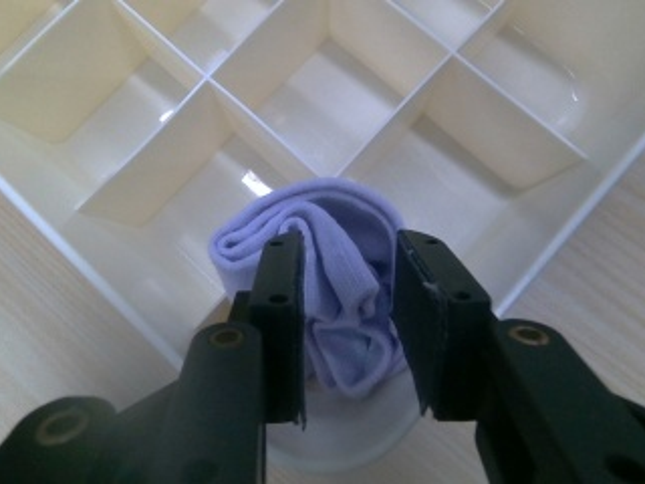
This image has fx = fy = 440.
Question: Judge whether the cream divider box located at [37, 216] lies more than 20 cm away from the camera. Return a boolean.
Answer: False

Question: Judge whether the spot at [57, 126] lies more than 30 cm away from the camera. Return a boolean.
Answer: False

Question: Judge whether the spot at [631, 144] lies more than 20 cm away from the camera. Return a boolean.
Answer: False

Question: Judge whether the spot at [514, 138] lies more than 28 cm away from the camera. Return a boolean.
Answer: False

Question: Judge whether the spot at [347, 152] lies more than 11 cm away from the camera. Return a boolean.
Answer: True

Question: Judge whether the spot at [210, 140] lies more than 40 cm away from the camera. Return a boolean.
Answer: False

